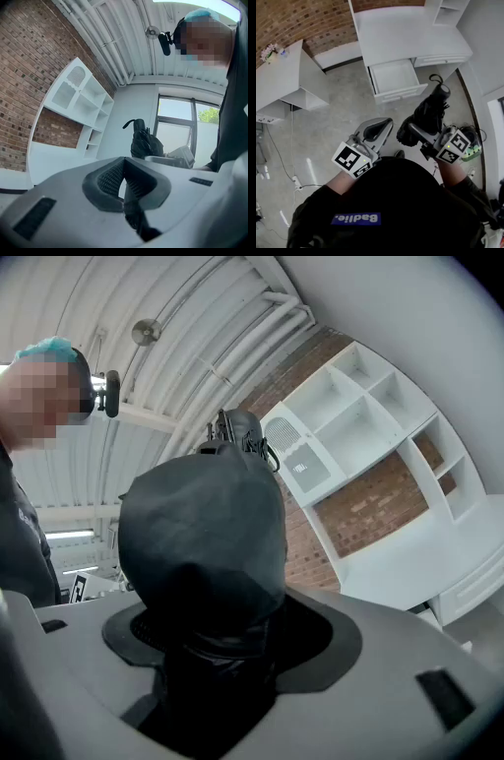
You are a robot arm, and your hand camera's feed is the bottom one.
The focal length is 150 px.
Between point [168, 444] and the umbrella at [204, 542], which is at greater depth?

Point [168, 444].

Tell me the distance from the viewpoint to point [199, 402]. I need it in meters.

1.182 m.

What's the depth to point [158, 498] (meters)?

0.053 m.

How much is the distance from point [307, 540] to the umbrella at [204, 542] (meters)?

1.240 m.

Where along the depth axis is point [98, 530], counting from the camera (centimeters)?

227.6 cm.

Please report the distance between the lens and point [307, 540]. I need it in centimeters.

117.5 cm.

